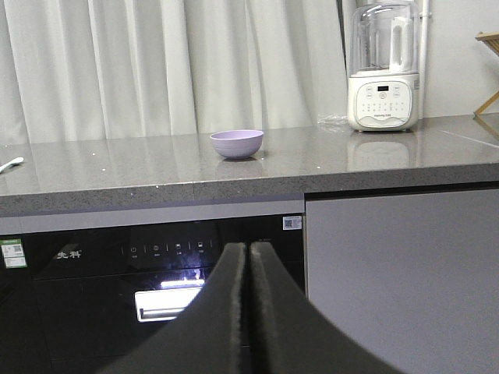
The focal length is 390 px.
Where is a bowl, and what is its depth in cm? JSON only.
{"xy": [235, 144], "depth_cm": 89.7}
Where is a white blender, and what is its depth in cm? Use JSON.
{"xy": [383, 79], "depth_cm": 110.4}
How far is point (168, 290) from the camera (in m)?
0.860
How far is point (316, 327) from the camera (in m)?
0.075
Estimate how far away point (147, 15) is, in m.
1.304
